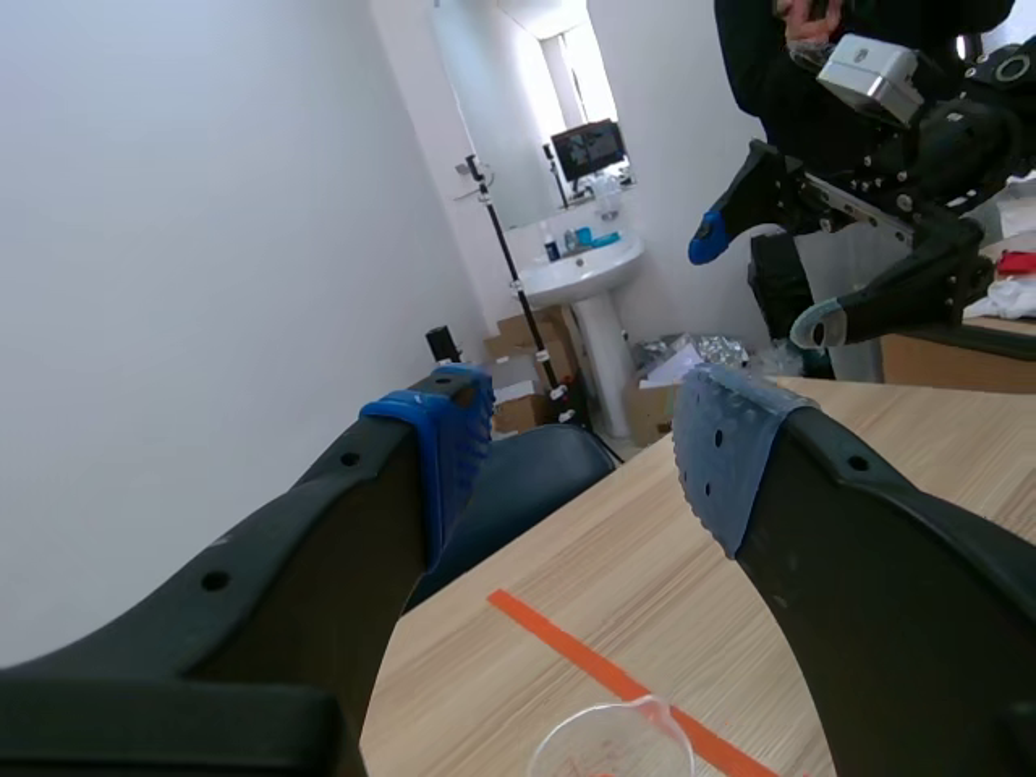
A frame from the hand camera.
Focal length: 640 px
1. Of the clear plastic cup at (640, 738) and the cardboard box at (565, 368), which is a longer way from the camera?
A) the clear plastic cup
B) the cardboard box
B
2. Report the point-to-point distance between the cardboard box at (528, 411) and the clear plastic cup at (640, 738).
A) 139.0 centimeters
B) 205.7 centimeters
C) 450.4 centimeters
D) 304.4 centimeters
B
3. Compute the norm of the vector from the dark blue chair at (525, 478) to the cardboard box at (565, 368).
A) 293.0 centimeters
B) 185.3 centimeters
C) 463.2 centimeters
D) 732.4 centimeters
B
